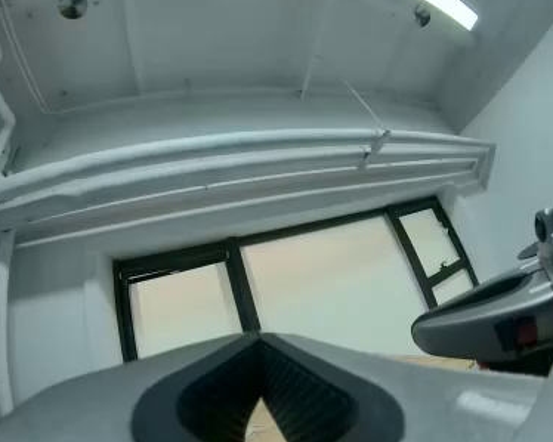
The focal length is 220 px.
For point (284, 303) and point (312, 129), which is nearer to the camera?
point (312, 129)

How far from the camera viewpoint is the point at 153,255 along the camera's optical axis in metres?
1.480

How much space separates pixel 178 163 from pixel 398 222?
2082mm

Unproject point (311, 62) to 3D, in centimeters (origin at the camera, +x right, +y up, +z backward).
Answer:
(34.4, 146.6, -181.9)

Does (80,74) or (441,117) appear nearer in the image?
(80,74)

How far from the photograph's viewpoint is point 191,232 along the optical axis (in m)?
1.401

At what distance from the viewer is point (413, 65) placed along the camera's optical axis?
2.219 meters

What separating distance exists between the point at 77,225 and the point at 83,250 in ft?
0.639

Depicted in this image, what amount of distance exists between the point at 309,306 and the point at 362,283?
1.726 ft

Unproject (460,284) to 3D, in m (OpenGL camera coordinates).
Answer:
(2.083, -0.702, -2.104)

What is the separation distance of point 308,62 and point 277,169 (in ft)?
4.312

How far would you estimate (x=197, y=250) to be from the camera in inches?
61.86

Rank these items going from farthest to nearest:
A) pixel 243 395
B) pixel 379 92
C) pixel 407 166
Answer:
pixel 379 92 → pixel 407 166 → pixel 243 395

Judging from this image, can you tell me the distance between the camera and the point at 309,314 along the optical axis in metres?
1.606

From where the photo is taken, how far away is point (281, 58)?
1.809 m

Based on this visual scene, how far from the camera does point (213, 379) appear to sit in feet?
0.236

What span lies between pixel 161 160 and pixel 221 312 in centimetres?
108.9

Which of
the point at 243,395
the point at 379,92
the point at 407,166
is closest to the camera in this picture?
the point at 243,395

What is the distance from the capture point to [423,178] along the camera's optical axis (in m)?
2.128

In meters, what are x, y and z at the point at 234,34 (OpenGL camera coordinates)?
(-0.315, 1.534, -1.495)

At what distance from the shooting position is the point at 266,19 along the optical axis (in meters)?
1.463

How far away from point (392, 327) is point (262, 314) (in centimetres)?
111.8

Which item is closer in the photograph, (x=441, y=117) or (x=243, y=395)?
(x=243, y=395)
